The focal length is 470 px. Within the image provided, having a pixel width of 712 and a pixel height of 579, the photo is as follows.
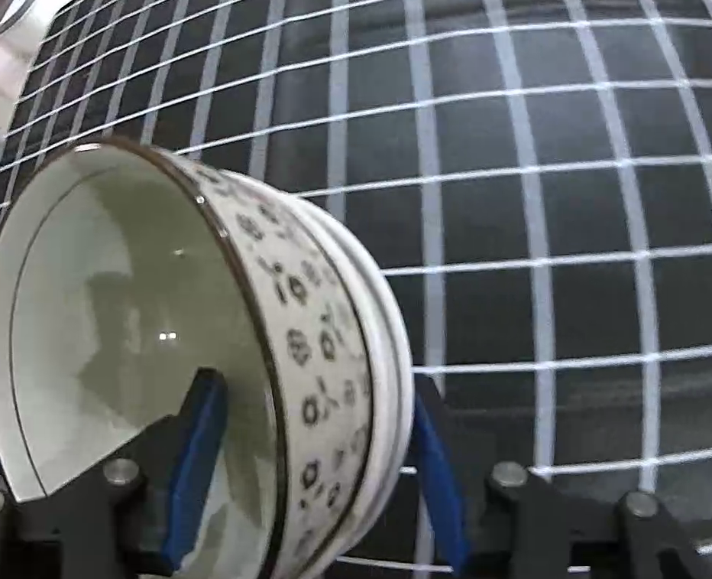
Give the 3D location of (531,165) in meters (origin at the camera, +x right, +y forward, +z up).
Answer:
(0.087, 0.211, 0.059)

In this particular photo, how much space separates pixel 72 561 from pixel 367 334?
0.071m

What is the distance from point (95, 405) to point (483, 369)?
0.509 feet

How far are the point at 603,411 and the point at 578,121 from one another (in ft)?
0.455

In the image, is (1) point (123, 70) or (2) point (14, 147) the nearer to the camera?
(1) point (123, 70)

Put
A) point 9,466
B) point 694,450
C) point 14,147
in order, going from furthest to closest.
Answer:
point 14,147
point 694,450
point 9,466

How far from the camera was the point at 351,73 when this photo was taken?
0.256m

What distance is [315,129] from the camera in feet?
0.839

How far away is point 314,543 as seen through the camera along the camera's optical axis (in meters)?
0.085

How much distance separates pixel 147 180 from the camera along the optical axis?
98 millimetres

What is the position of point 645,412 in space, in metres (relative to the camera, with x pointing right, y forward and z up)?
(0.127, 0.171, -0.055)

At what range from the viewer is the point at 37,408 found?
11.1cm

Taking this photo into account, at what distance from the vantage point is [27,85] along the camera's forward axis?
405mm

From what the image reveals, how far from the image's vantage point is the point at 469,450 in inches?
3.53

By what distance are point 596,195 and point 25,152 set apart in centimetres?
48.4

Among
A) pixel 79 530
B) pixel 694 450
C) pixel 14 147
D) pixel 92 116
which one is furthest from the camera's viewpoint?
pixel 14 147

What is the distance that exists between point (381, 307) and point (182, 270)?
0.177 feet

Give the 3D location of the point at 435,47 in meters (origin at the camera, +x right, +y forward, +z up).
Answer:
(0.049, 0.242, 0.139)

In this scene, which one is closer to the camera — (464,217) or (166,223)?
(166,223)

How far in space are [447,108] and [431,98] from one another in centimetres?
1.1

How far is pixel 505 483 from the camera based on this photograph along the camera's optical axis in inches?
3.06

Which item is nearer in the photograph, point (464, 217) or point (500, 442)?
point (500, 442)

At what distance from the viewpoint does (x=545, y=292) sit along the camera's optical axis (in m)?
0.198
